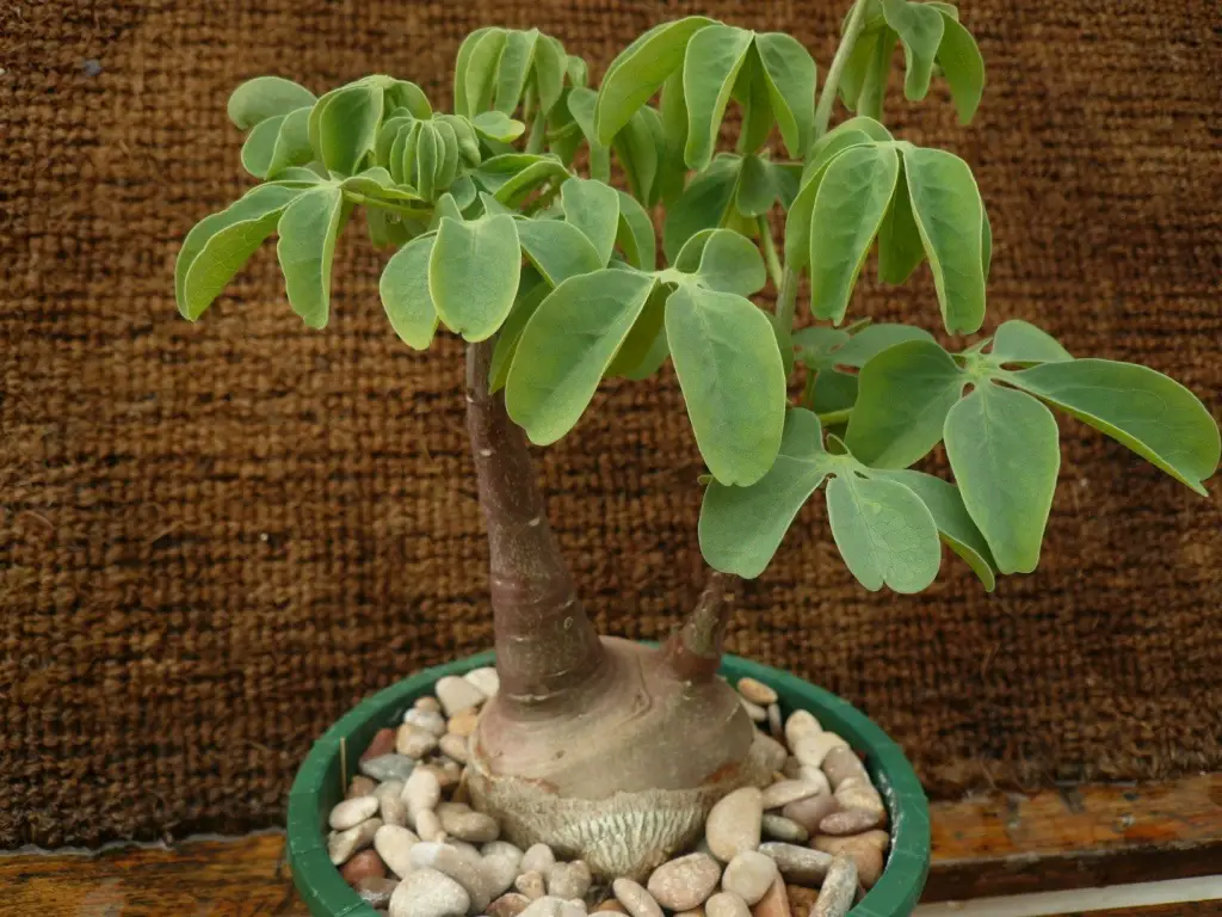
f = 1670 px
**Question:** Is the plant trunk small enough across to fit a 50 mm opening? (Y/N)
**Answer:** N

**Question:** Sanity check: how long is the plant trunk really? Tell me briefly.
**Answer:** Lengthwise, the plant trunk comes in at around 133 mm.

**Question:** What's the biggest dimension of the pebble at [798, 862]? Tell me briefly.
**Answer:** The span of the pebble at [798, 862] along its longest direction is 17 mm.

